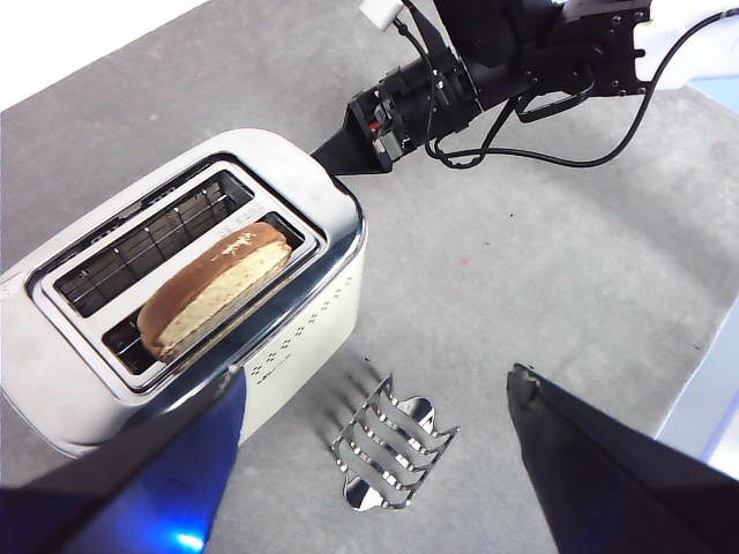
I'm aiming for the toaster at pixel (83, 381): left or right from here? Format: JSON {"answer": "left"}
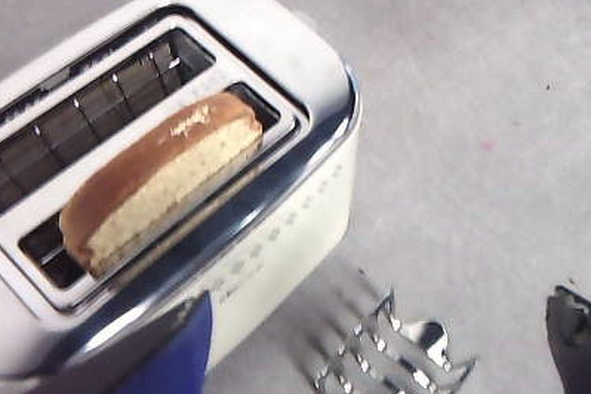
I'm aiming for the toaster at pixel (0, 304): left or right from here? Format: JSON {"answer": "left"}
